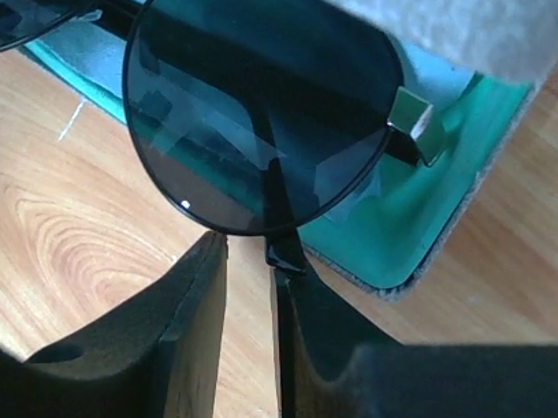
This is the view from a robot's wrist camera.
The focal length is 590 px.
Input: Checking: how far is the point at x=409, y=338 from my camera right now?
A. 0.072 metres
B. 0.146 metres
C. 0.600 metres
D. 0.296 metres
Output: B
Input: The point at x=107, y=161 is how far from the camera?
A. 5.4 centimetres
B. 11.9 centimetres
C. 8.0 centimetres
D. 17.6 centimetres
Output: D
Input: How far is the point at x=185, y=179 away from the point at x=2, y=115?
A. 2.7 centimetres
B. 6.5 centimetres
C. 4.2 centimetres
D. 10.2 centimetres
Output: D
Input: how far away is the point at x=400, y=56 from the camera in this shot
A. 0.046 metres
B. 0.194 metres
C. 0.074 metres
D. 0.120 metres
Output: D
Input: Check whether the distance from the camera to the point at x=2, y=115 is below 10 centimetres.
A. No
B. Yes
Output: A
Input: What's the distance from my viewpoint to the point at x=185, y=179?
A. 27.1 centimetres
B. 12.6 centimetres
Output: B
